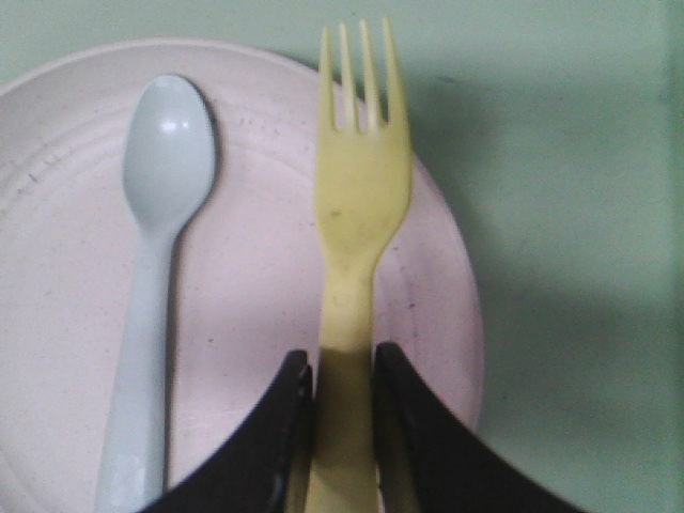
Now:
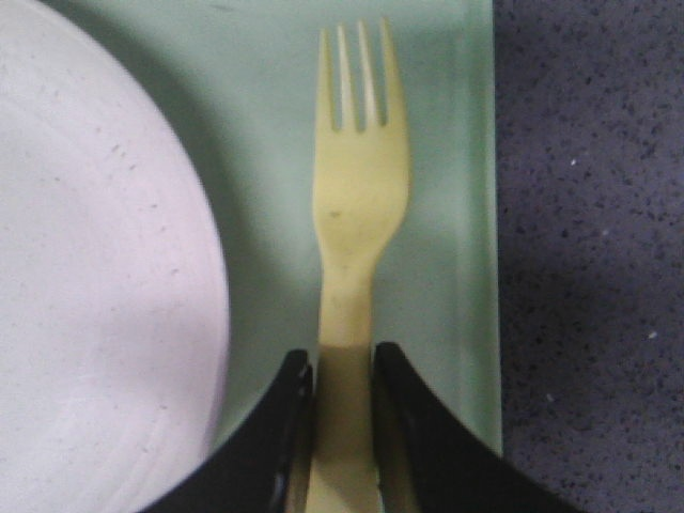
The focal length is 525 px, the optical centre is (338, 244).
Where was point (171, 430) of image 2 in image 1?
hidden
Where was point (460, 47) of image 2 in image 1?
[659, 115]
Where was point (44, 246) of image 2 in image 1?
[297, 280]
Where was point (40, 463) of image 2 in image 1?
hidden
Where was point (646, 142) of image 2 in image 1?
out of view
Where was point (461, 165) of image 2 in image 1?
[664, 218]
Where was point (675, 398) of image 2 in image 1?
out of view
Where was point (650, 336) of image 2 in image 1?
out of view
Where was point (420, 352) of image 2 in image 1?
[630, 390]
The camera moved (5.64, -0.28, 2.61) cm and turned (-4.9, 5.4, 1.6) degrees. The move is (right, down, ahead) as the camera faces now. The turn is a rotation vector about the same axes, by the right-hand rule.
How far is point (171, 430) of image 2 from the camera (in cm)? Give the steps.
In image 1: hidden, so can't triangulate
Depth ≈ 15.1 cm
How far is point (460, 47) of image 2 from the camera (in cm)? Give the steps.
In image 1: (659, 115)
Lens distortion: small
Corrected for the turn = (659, 115) rotated by (4.9, -5.4, -1.6) degrees = (597, 66)
Disparity in x = 597 - 460 = 137 px
Pixels from centre = 597 - 338 = 259 px
Depth = (focal length · move right - pixels from centre · move ahead) / disparity = (525 · 5.64 - 259 · 2.61) / 137 = (2961 - 675.99) / 137 = 2285.01 / 137 = 16.7 cm
